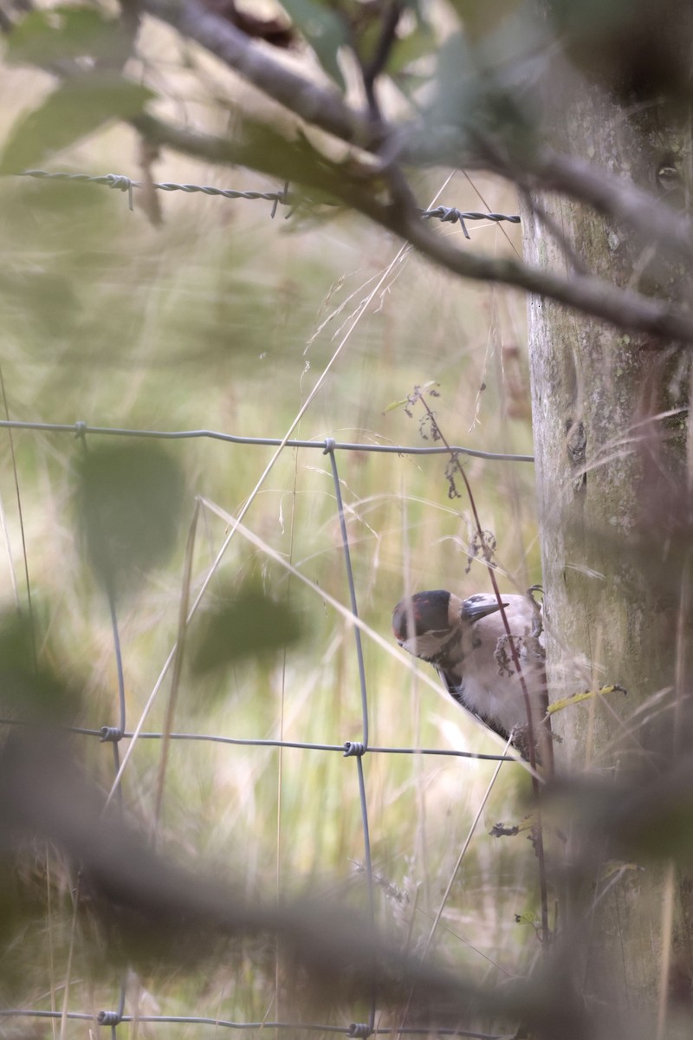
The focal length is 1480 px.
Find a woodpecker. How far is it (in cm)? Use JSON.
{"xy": [482, 655], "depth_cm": 94.4}
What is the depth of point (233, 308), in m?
0.318
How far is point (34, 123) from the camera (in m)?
0.302
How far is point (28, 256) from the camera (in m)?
0.305
